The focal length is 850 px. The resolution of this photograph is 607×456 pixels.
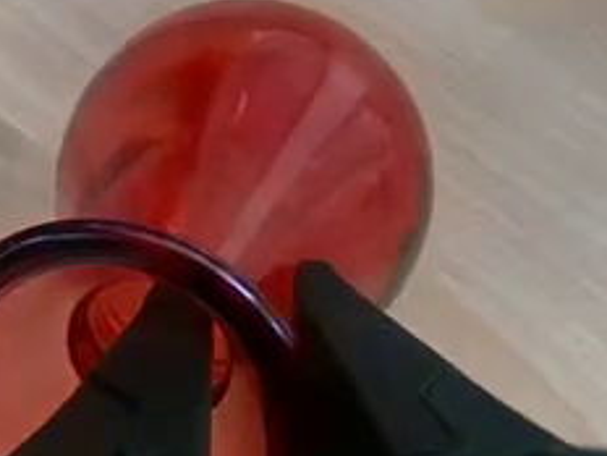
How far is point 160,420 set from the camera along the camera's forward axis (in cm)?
6.7

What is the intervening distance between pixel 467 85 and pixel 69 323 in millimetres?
118

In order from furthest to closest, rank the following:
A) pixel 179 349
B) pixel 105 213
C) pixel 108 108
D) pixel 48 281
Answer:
pixel 108 108 → pixel 105 213 → pixel 48 281 → pixel 179 349

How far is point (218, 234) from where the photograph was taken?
4.59 inches

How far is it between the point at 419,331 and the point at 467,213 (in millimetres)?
32

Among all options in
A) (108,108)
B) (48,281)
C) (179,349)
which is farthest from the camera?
(108,108)

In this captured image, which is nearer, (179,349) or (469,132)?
(179,349)

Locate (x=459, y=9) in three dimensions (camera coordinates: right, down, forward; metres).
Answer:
(0.033, -0.047, 0.188)

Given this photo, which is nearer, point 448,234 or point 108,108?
point 108,108

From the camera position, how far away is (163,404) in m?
0.070

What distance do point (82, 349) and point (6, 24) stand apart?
11.4cm

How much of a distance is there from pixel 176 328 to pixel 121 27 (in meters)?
0.124

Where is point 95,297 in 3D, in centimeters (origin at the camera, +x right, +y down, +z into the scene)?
(-2.6, 0.9, 10.6)

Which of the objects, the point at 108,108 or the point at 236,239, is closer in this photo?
the point at 236,239

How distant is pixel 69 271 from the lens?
10.1 centimetres

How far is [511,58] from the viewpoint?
7.56 inches

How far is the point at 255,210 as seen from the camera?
0.121 meters

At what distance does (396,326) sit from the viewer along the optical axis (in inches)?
3.56

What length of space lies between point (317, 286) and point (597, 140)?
119mm

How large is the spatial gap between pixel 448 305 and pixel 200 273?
130 millimetres

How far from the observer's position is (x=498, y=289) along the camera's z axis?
0.213 m

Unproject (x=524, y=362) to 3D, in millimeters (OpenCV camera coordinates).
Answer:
(52, 32, 220)

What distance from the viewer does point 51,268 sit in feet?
0.324
